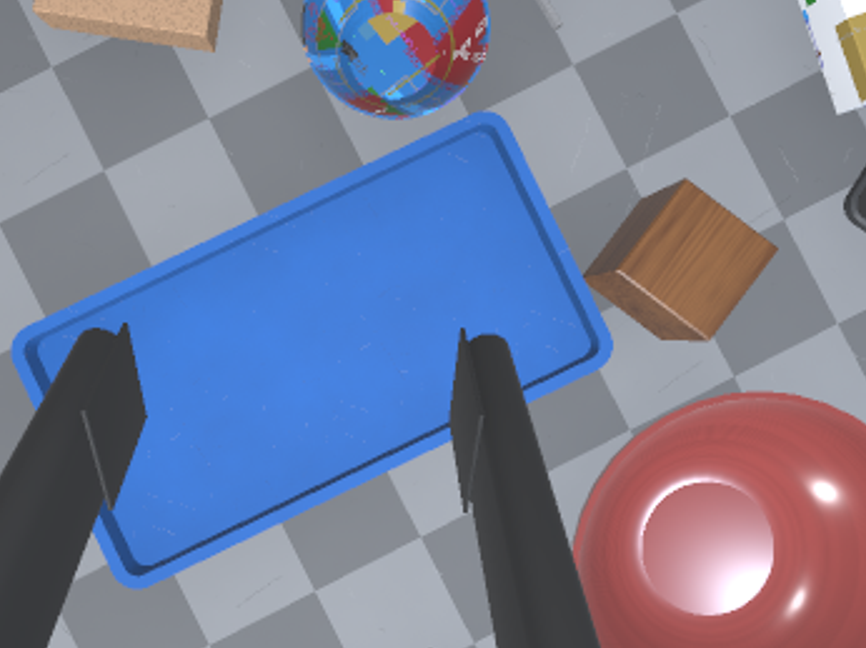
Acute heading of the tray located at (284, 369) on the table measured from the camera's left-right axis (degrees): 26 degrees
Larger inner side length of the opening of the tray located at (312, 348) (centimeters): 24.7 cm
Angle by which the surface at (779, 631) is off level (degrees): 33 degrees
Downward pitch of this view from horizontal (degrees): 84 degrees
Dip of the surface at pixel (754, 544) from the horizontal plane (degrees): 0 degrees
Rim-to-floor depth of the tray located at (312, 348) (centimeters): 1.4 cm
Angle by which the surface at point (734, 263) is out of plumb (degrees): 90 degrees
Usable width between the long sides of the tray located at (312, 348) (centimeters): 12.3 cm
